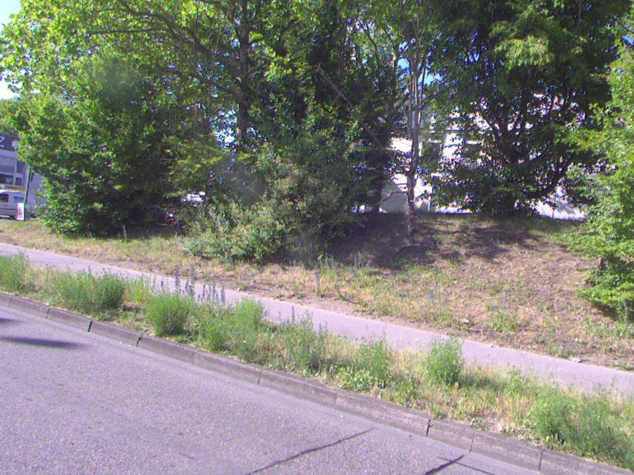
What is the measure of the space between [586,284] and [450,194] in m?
5.18

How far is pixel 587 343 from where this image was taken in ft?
29.0

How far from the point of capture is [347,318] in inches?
401

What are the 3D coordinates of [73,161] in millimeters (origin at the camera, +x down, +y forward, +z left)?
(-2072, 17615, 6905)

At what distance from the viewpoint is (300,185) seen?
14.4 m

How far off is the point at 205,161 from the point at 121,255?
334cm

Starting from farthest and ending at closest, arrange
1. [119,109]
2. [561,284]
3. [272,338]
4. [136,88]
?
1. [136,88]
2. [119,109]
3. [561,284]
4. [272,338]

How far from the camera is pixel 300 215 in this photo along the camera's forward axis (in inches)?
550

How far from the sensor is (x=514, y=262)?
40.1 feet

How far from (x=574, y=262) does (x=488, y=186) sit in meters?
3.90

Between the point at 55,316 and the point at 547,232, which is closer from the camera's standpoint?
the point at 55,316

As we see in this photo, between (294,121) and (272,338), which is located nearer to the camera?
(272,338)

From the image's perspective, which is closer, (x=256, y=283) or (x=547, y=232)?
(x=256, y=283)

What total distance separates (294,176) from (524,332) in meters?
6.75

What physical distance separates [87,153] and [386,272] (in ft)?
30.6

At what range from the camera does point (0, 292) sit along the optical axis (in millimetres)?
9760

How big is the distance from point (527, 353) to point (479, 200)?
23.2 feet

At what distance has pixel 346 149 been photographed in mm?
15525

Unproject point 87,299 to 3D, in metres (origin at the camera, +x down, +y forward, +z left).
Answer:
(0.84, 8.48, 3.16)

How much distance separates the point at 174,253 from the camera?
15533mm

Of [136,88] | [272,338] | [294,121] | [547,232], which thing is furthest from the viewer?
[136,88]

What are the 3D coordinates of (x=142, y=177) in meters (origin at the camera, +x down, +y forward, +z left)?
(-1.76, 18.55, 5.28)

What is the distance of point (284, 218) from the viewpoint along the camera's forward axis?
1378cm
